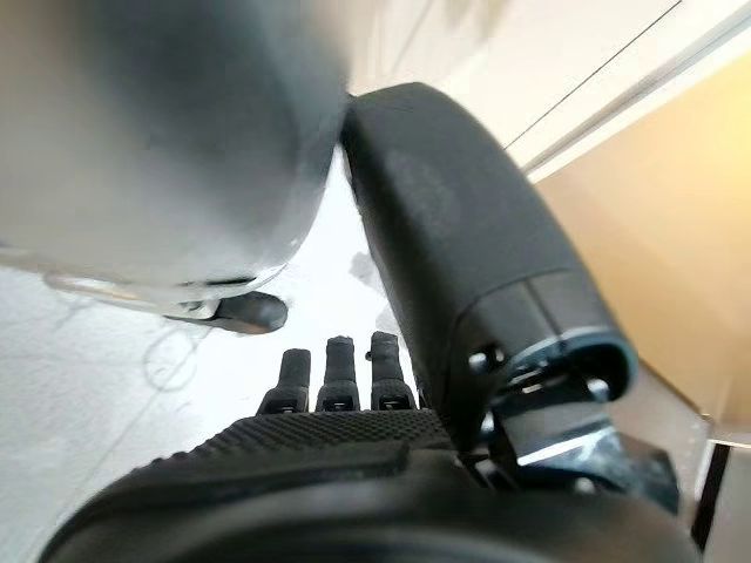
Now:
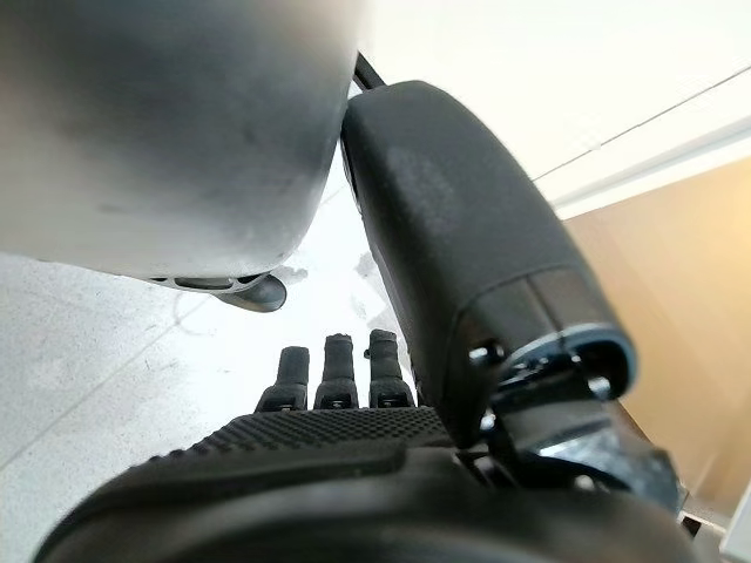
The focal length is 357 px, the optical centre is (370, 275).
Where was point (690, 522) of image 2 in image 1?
[720, 450]
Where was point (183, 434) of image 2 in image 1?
hidden
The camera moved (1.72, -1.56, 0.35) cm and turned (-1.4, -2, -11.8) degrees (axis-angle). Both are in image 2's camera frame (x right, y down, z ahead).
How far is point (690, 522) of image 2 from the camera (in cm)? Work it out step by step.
Same point in image 1: (720, 450)
Lens distortion: small
Without the rotation = (720, 450) rotated by (1.4, 2, 11.8) degrees = (696, 515)
Shift in y = 515 - 522 = -7 px, too small to triangulate
Estimated depth ≈ 82.3 cm
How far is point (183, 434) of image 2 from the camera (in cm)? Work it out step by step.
Same point in image 1: hidden, so can't triangulate
Estimated depth ≈ 58.5 cm
